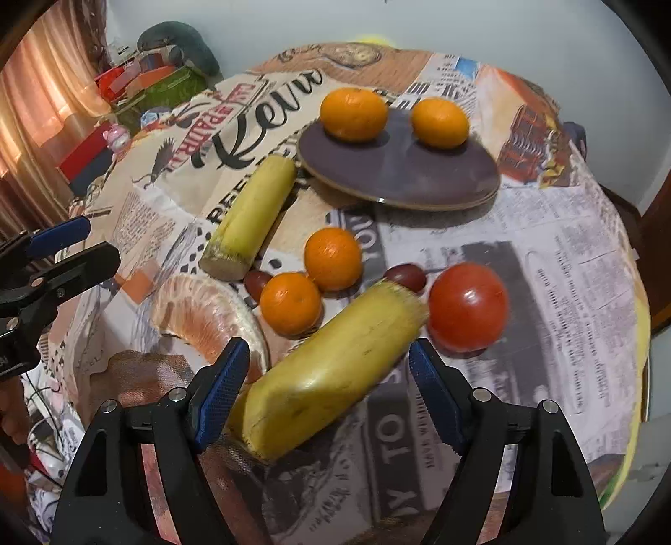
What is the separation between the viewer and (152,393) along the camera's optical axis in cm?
11.8

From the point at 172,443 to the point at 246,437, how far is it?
0.042 m

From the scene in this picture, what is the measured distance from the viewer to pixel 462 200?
171mm

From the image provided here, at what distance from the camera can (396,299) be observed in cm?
11.7

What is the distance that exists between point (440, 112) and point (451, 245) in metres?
0.142

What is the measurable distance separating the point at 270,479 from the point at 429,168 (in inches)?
10.27

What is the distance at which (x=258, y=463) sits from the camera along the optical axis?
10.0 cm

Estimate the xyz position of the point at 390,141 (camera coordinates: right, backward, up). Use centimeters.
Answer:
(6.5, -23.9, 14.3)

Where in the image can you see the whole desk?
(587, 268)

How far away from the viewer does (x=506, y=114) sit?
0.256 metres

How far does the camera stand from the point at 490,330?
11.1 cm

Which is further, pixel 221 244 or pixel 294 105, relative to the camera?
pixel 294 105

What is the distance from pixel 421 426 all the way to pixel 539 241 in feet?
0.578

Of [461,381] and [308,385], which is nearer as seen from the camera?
[461,381]

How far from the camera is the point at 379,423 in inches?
4.51

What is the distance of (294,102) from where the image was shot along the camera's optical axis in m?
0.311

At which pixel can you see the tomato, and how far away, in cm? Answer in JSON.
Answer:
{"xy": [468, 305], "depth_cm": 11.3}

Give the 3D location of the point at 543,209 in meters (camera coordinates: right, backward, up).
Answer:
(0.205, -0.178, 0.065)

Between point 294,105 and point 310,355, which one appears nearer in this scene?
point 310,355
